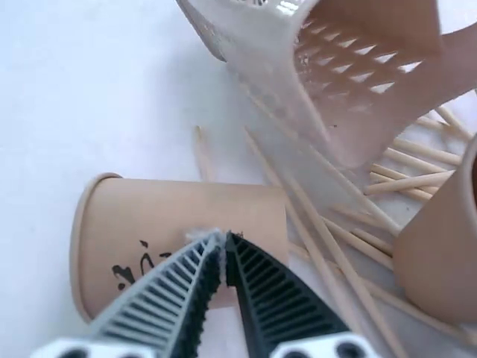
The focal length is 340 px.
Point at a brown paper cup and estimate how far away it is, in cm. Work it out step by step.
Position in the image: (131, 223)
Opposite edges: (70, 254), (283, 192)
Apparent size = √((283 − 70)² + (254 − 192)²) = 222 px
Actual size ≈ 8.1 cm
Depth = focal length × actual size ÷ apparent size = 340 × 8.1 ÷ 222 = 12.4 cm
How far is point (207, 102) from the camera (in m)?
0.213
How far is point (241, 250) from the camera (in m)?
0.121
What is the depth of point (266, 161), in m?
0.190
